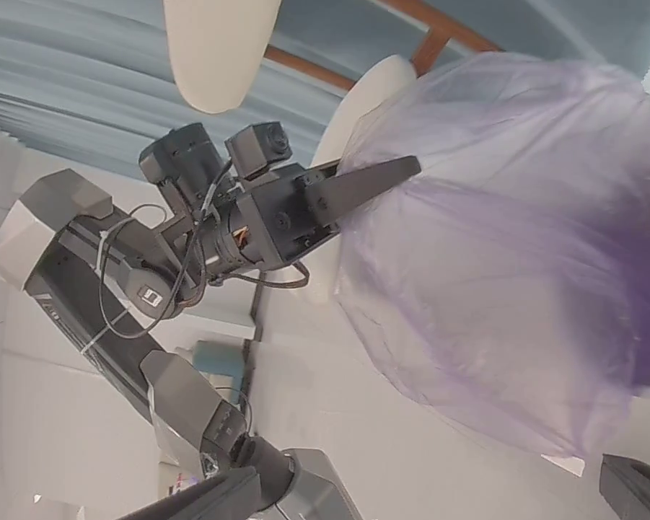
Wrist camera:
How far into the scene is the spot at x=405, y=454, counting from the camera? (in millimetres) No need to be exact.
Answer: 894 mm
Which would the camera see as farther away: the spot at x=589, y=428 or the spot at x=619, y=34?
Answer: The spot at x=619, y=34
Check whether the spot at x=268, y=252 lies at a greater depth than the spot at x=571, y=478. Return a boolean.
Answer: False
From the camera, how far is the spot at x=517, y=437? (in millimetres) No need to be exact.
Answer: 225 mm
